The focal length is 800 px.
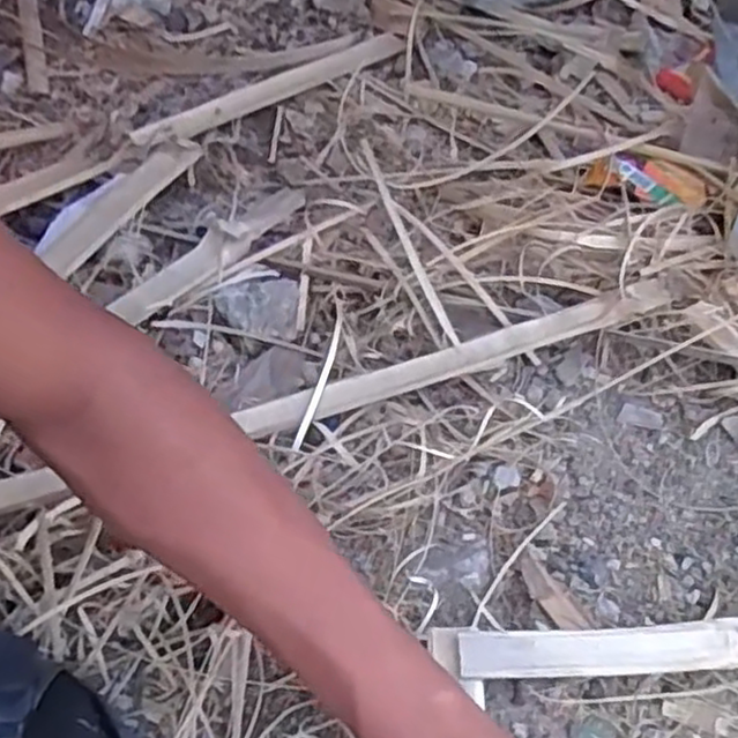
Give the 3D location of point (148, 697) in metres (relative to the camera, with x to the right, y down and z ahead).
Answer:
(-0.122, 0.187, 0.454)

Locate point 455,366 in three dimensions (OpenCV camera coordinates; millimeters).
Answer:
(60, 1, 532)

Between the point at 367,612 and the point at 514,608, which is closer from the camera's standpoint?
the point at 367,612

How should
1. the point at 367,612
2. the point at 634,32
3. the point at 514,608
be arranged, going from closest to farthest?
the point at 367,612 → the point at 514,608 → the point at 634,32

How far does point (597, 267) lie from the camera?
1.870 ft

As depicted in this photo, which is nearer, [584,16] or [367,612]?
[367,612]

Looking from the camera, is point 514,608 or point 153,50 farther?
point 153,50

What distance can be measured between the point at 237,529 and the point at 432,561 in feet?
0.533

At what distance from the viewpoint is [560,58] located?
754 millimetres

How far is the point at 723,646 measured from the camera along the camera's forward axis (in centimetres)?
40.6

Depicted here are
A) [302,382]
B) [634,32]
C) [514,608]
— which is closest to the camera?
[514,608]

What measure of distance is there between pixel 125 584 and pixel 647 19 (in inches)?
27.05

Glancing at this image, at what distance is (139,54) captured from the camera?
0.790 m

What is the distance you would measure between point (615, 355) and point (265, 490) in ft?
1.011

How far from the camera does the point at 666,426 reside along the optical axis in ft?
1.755

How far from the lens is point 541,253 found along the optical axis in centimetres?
56.7

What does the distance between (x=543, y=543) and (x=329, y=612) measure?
183 mm

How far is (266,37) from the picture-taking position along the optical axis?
80.4 cm

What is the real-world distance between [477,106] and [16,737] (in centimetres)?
56.7

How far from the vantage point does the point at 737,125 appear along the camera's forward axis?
61.0 cm

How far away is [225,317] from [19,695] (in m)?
0.269

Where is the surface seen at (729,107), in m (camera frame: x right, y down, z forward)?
(0.282, -0.200, 0.611)

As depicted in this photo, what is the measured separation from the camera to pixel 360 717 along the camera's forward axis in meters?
0.346
